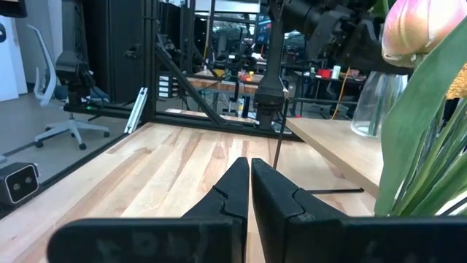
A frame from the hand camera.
Operator: Where does the pink bud at [422, 20] sit relative to the end effector, in its frame, along all three axes (inches)? Round it.
Robot: 3 in right, 3 in up, 1 in forward
